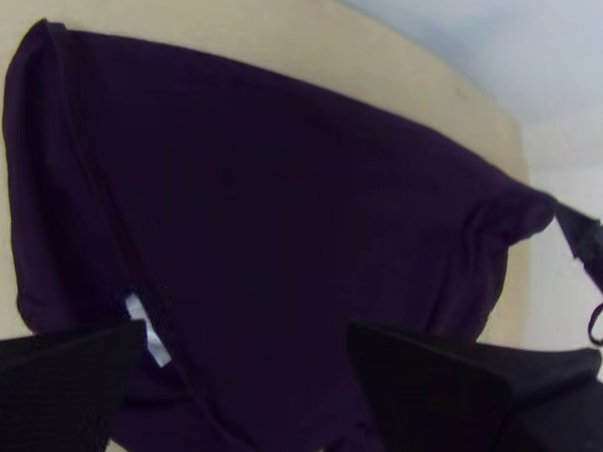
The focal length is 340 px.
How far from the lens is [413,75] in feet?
1.357

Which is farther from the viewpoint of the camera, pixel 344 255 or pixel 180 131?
pixel 344 255

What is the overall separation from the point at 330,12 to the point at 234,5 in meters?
0.122

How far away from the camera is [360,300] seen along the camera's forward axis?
32.8cm

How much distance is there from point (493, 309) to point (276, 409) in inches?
16.85

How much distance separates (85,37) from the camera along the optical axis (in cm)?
19.6

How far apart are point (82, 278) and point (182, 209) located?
8.7 cm

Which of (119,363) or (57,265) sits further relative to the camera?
(57,265)

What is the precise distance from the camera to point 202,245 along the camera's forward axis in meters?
0.243

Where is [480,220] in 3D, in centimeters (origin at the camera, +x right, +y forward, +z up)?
(25.7, 44.4, 1.1)

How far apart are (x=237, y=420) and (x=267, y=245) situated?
149mm

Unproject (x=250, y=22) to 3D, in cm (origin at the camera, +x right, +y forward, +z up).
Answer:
(-4.0, 27.9, 19.2)

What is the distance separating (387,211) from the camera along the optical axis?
1.165 ft

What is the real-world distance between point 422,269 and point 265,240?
207mm

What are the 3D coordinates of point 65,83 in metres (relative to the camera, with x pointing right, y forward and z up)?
(-0.162, 0.186, 0.106)

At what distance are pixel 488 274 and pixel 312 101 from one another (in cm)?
36.8

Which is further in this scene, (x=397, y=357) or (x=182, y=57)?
(x=182, y=57)

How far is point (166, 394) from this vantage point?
216mm

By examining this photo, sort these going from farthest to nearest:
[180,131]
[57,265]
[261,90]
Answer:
[261,90]
[180,131]
[57,265]

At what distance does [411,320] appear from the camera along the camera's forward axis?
1.214 feet

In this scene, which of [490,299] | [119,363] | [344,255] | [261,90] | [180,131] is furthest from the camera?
[490,299]

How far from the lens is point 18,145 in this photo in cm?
16.5

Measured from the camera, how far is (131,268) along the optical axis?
21.3 cm
